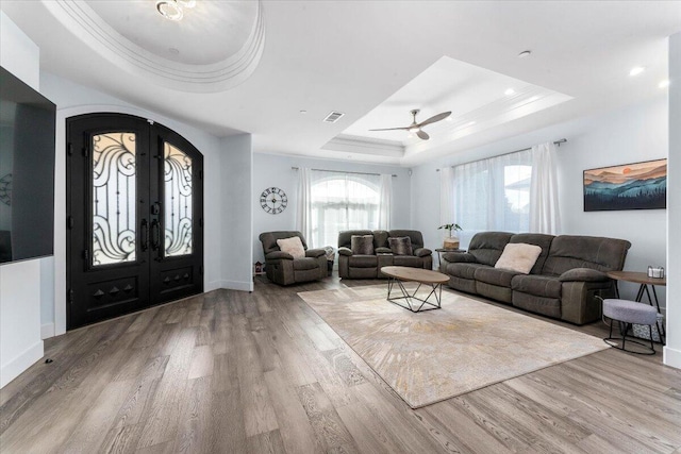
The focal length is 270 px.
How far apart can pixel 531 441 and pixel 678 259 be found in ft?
6.98

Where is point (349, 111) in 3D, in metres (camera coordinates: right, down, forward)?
(0.13, -1.62, 3.82)

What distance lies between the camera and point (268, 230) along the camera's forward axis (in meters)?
6.38

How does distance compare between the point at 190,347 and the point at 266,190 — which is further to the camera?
the point at 266,190

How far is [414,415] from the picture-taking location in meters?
1.71

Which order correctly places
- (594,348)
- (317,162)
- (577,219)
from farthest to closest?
(317,162)
(577,219)
(594,348)

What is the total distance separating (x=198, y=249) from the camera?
4613 mm

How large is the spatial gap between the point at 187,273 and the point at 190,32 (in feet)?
11.0

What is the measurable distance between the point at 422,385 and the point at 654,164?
162 inches

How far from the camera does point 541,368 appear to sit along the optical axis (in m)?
2.27

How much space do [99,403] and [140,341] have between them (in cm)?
105

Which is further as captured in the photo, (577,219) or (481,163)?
(481,163)

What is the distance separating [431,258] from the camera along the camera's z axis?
238 inches

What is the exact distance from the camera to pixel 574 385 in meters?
2.04

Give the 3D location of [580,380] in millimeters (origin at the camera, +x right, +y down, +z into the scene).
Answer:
(1844, 1177, 2105)

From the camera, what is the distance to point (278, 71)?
9.16ft

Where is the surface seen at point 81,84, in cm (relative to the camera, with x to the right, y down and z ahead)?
(-289, -159, 306)

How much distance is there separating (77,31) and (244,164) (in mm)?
2681

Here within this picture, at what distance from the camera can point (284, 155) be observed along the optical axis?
21.4ft

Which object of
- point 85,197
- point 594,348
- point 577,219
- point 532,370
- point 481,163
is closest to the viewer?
point 532,370

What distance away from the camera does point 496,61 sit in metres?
2.62

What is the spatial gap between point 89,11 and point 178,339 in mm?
3027

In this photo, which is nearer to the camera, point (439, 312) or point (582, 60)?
point (582, 60)
